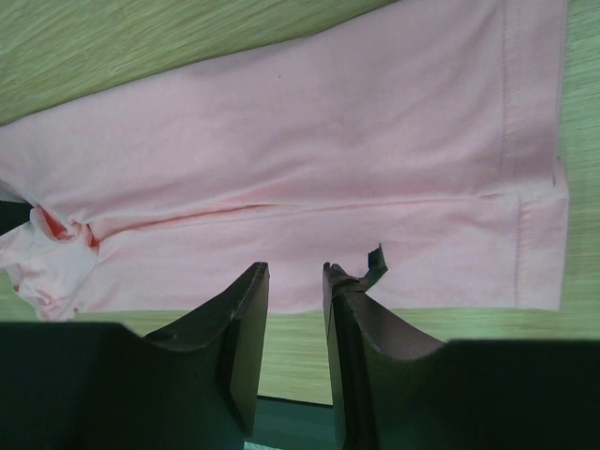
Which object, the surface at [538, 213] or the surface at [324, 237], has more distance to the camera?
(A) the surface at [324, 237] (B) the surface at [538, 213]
(A) the surface at [324, 237]
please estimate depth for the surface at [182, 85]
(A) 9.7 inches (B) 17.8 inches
(A) 9.7 inches
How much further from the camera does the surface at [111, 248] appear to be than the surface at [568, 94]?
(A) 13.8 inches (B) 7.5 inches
(B) 7.5 inches
